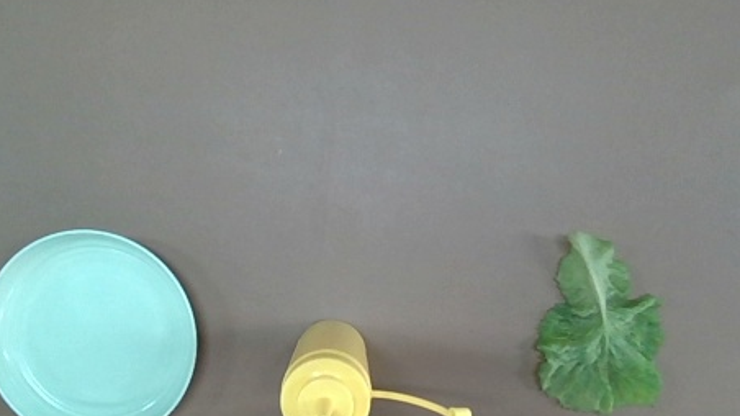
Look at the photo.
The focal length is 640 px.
Set the gripper width for the green lettuce leaf seen at (600, 343): how wide is it?
I'd put it at 0.108 m.
Which is further off, the yellow squeeze bottle seen at (326, 387) or the green lettuce leaf seen at (600, 343)?
The green lettuce leaf is the farther one.
Please tell me how long the green lettuce leaf seen at (600, 343) is.
Maybe 0.158 m.
Calculate the distance from the mint-green plate seen at (90, 333) to the green lettuce leaf seen at (600, 343).
They're about 0.469 m apart.
